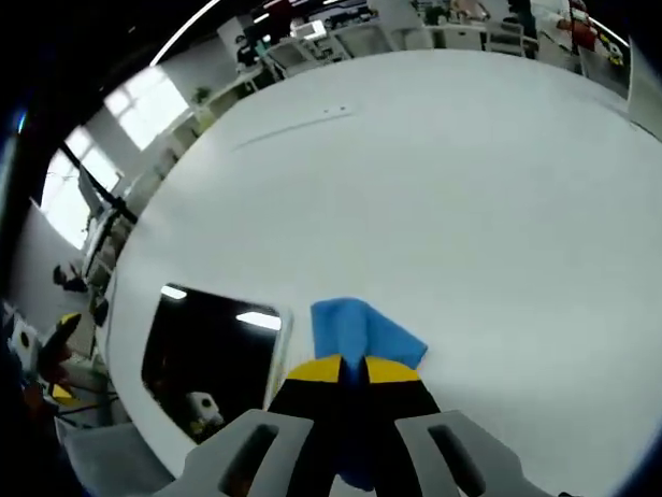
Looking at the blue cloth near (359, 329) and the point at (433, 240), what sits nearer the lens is the blue cloth near (359, 329).
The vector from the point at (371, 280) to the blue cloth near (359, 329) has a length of 5.5 centimeters.
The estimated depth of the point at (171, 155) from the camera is 362.7 centimeters.
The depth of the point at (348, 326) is 11.8 centimeters.
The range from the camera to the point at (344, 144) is 28.0 centimeters.
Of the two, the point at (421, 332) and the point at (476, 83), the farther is the point at (476, 83).
